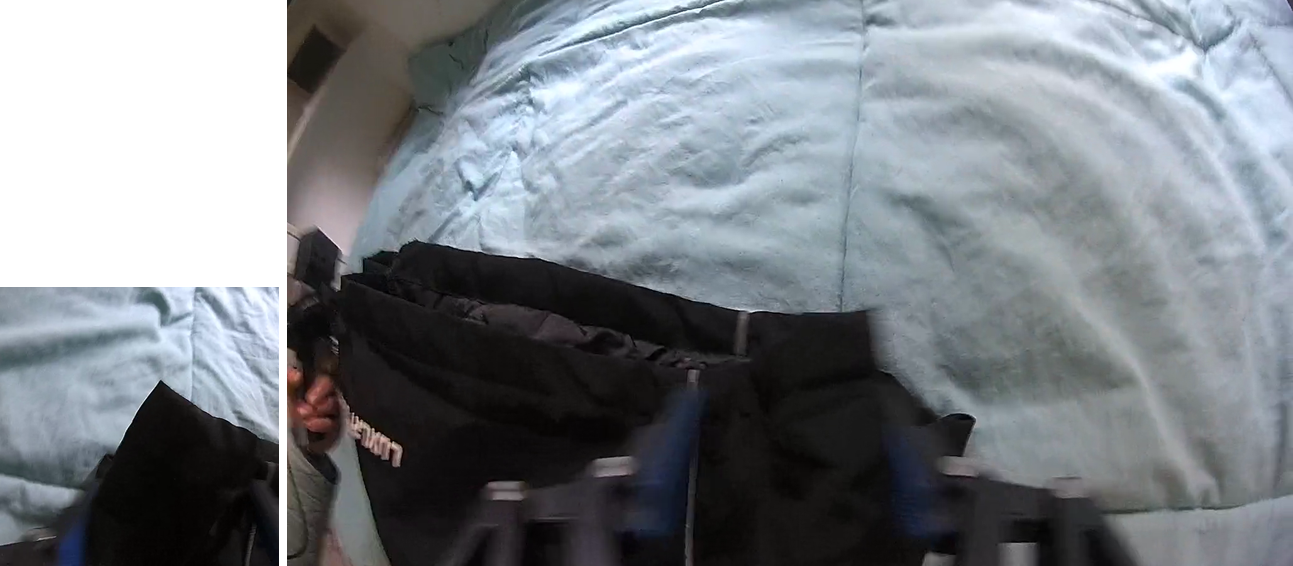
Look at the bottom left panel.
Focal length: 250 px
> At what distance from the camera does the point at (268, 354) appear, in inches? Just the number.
11.5
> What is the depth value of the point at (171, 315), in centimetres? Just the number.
22.2
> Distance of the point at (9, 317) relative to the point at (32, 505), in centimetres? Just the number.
12.2
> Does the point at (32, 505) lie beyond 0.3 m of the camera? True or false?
False
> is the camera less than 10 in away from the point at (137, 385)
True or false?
True
